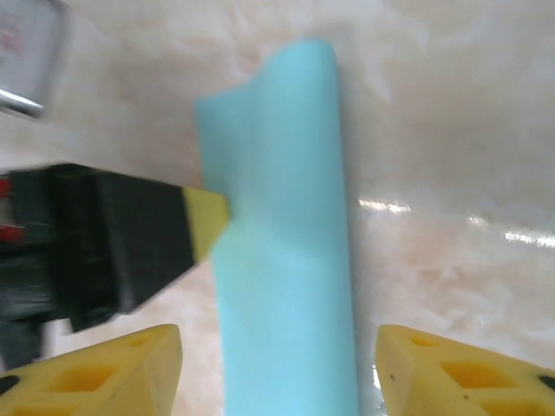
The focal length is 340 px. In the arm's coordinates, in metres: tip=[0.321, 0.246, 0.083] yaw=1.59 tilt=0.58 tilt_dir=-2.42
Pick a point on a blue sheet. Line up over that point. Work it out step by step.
Blue sheet: pixel (270, 134)
Spot straight below the gripper: (335, 286)
Offset right in the picture ≈ -0.030 m
Offset up in the picture ≈ 0.070 m
Picture right, in the arm's axes = (cos(yaw), sin(yaw)) = (cos(1.59), sin(1.59)) = (-0.019, 1.000)
Picture up, in the arm's axes = (-sin(yaw), cos(yaw)) = (-1.000, -0.019)
Move = offset right × picture right + offset up × picture up = -0.030 × (-0.019, 1.000) + 0.070 × (-1.000, -0.019) = (-0.069, -0.031) m
Goal = tip + move = (0.321, 0.246) + (-0.069, -0.031) = (0.252, 0.215) m
Distance to move = √((-0.069)² + (-0.031)²) = 0.076 m
Lined up before moving (within 0.02 m)? 0.076 ≥ 0.02, so no
